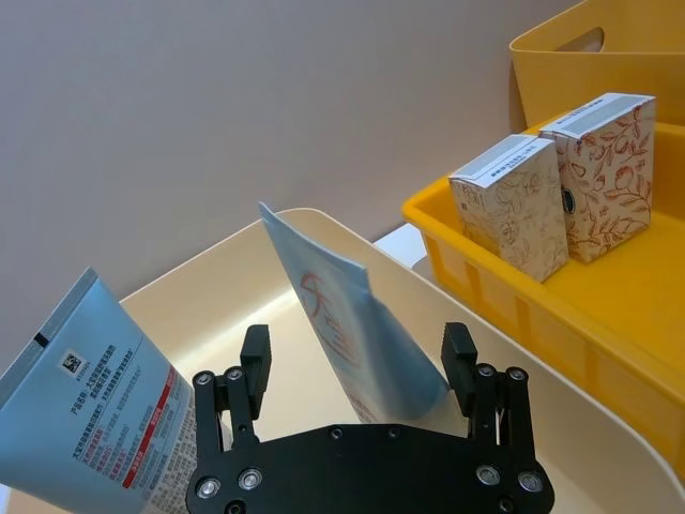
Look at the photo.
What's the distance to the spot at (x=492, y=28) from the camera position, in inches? 15.4 in
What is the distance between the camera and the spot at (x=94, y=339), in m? 0.156 m
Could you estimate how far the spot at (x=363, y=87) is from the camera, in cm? 36.3 cm
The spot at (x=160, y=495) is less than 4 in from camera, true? no
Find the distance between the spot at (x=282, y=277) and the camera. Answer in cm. 40.1 cm
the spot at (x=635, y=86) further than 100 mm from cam yes
